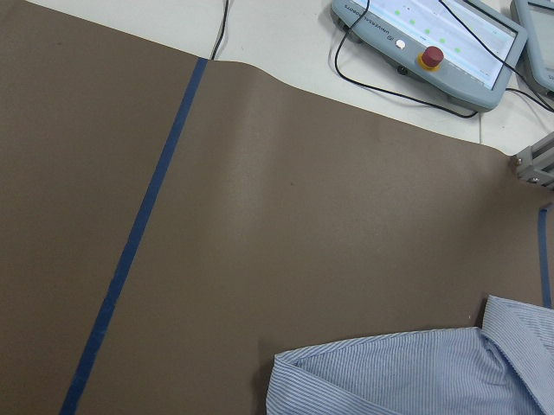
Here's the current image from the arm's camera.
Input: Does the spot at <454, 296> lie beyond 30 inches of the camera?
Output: no
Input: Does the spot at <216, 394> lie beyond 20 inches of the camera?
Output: no
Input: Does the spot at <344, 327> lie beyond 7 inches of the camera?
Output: yes
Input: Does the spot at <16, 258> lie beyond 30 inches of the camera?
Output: no
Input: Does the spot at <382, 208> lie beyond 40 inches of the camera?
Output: no
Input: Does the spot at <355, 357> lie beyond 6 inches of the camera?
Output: yes
